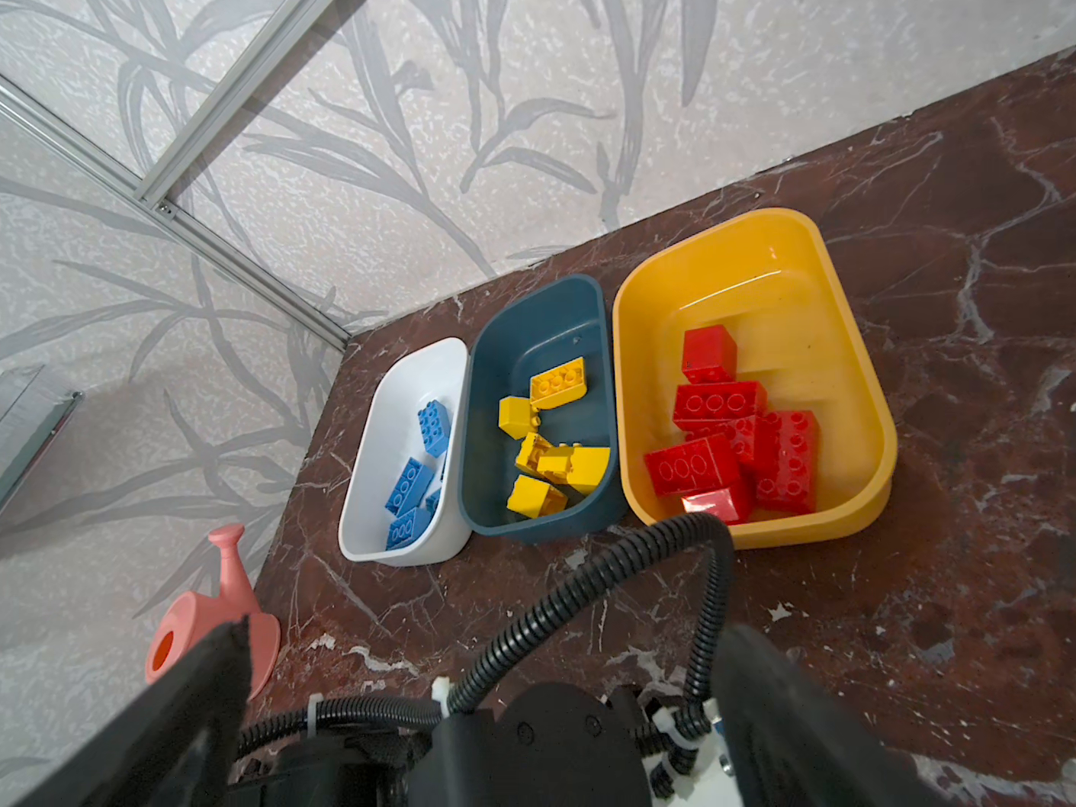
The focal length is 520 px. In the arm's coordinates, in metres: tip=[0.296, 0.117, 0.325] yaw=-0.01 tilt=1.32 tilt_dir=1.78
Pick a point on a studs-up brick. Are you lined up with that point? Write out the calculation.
Studs-up brick: pixel (557, 385)
Spot straight below the gripper: (855, 804)
Offset right in the image ~ -0.121 m
Offset up in the image ~ 0.320 m
Image right, in the arm's axes = (cos(yaw), sin(yaw)) = (cos(-0.01), sin(-0.01)) = (1.000, -0.010)
Image up, in the arm's axes = (-sin(yaw), cos(yaw)) = (0.010, 1.000)
Move = offset right * image right + offset up * image up = -0.121 * (1.000, -0.010) + 0.320 * (0.010, 1.000) = (-0.118, 0.321) m
New position = tip + move = (0.296, 0.117) + (-0.118, 0.321) = (0.178, 0.438) m
Length of the move = sqrt((-0.118)**2 + 0.321**2) = 0.342 m
Lined up (within 0.02 m)? 0.342 >= 0.02, so no
